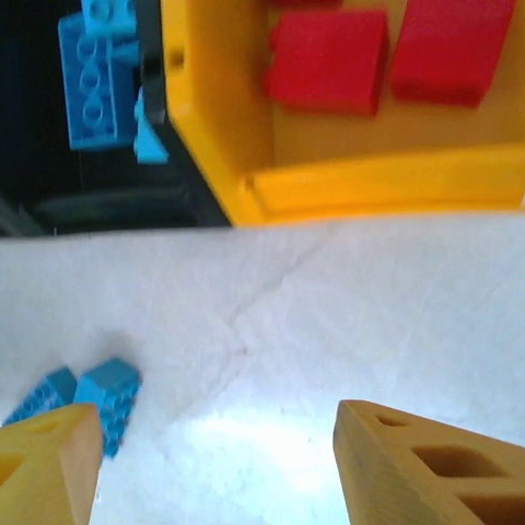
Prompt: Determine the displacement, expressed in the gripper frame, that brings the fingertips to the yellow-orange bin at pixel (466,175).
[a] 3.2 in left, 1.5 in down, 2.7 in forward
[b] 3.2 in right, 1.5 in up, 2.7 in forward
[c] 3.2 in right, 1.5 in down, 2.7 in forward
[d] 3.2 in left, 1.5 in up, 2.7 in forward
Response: b

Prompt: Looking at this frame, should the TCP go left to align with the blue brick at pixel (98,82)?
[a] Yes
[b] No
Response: a

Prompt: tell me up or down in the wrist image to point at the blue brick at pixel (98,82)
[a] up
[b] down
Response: a

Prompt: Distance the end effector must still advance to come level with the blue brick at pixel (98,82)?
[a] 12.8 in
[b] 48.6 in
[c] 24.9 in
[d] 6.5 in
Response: d

